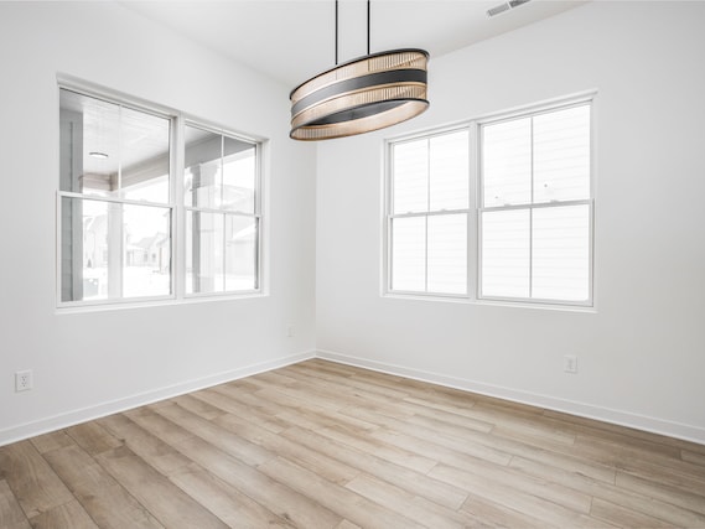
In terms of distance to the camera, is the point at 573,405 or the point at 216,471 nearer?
the point at 216,471

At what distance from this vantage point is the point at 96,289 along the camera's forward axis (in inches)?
115

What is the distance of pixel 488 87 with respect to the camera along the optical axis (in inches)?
137

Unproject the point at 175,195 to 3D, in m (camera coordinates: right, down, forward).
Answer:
(-1.59, -0.62, 3.39)

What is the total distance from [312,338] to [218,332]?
4.40ft

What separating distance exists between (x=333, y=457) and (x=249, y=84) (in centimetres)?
354

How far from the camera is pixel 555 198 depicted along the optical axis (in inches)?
128

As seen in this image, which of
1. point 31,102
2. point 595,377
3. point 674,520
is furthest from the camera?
point 595,377

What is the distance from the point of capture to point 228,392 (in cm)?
341

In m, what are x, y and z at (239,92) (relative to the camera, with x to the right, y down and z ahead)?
(-1.14, -1.73, 3.83)

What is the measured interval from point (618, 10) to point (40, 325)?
4.64 metres

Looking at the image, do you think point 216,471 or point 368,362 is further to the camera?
point 368,362

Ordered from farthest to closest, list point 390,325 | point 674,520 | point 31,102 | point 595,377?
point 390,325 > point 595,377 > point 31,102 > point 674,520

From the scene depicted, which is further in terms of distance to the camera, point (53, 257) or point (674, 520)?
point (53, 257)

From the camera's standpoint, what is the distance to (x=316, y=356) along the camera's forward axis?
472 cm

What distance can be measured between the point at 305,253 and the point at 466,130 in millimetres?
2188

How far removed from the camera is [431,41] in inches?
138

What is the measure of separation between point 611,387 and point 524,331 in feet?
2.25

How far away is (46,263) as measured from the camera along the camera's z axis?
2.55 m

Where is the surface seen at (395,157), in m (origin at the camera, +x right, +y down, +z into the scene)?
(0.46, -1.16, 4.21)

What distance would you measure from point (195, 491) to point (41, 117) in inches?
102

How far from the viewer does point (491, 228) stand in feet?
11.7

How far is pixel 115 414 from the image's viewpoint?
2.87 meters
